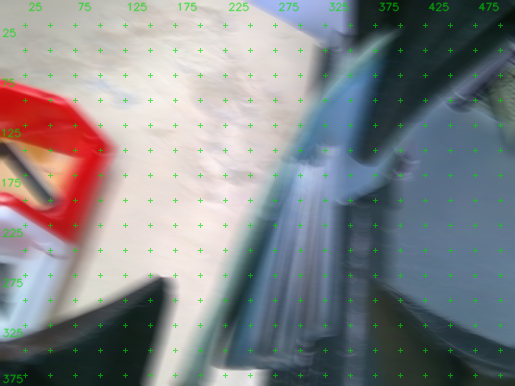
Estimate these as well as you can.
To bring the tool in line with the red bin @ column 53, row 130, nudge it left.
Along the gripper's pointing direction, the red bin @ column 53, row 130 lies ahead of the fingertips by 23 centimeters.
